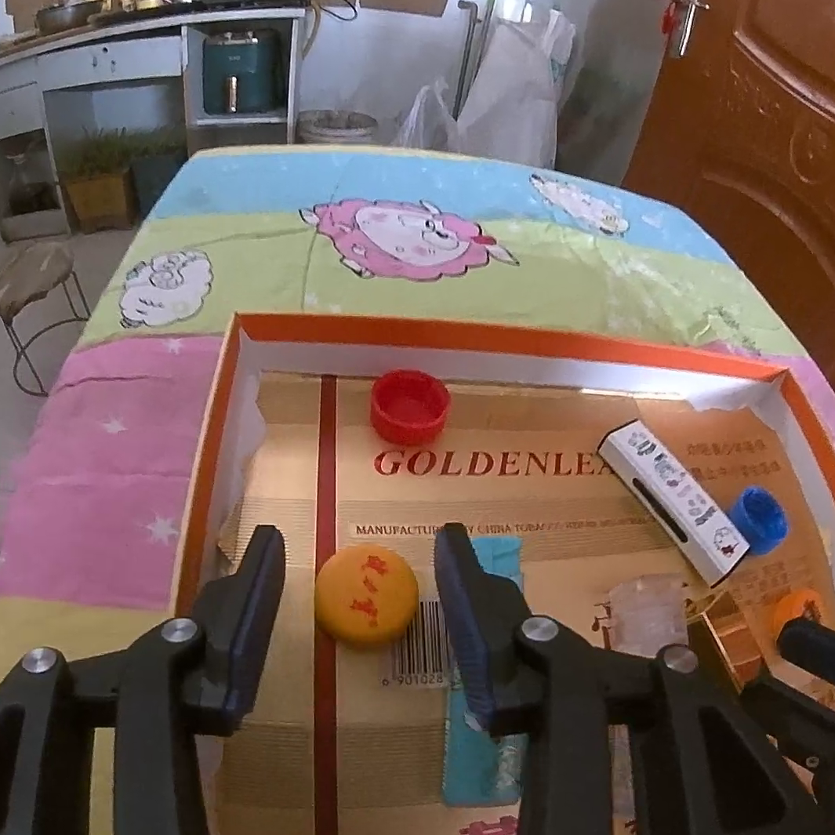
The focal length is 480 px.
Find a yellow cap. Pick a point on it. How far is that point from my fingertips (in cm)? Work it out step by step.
Where the fingertips would meet: pixel (363, 539), depth ~ 13.1 cm
Yellow cap: pixel (368, 595), depth ~ 12.6 cm
Forward = object depth - fingertip depth = 12.6 - 13.1 = -0.5 cm
Right of the fingertips ~ 0.1 cm
Down from the fingertips ~ 1.5 cm
Straight-line distance = sqrt(forward**2 + right**2 + down**2) = sqrt((-0.5)**2 + 0.1**2 + 1.5**2) = 1.6 cm
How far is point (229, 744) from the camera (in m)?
0.11
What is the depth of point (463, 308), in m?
0.25
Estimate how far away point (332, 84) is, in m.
1.50
